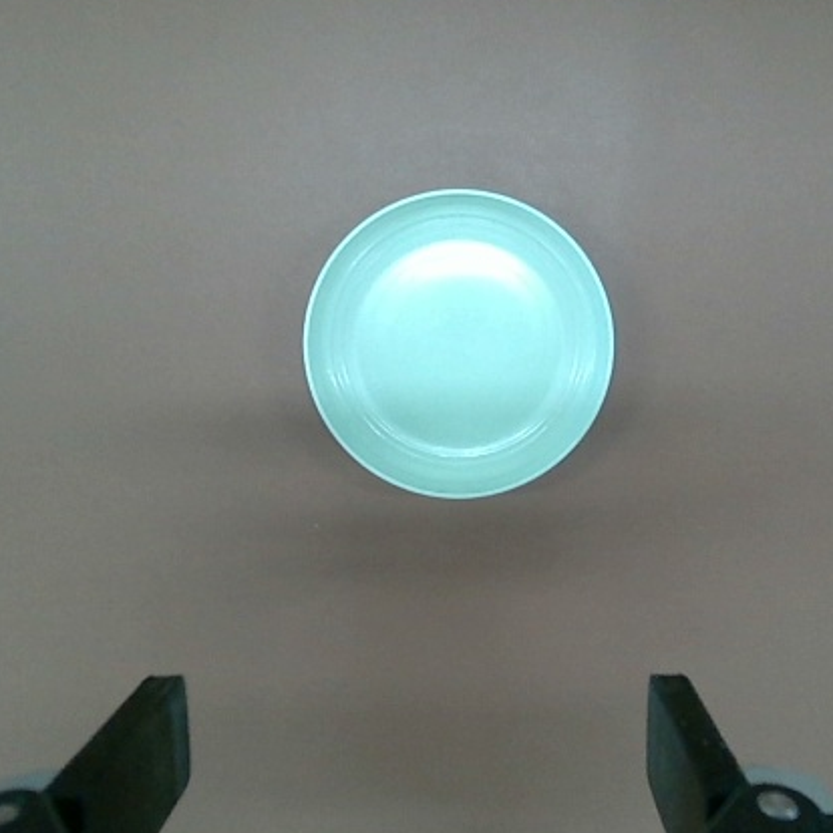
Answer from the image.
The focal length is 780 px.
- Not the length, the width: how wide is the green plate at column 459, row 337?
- 19.5 cm
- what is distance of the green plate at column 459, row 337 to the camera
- 51.5 cm
